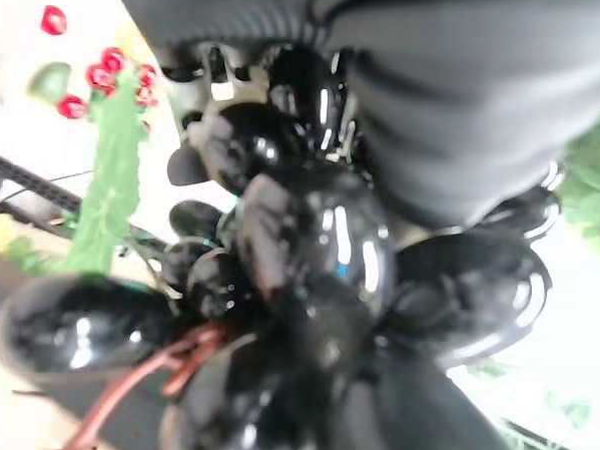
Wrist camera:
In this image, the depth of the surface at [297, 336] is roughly 0.062 metres.
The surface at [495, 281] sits 0.064 metres from the camera.
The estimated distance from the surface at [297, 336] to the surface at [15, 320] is 0.059 metres.
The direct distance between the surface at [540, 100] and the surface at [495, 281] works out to 0.035 metres.
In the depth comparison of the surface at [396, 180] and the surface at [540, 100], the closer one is the surface at [540, 100].
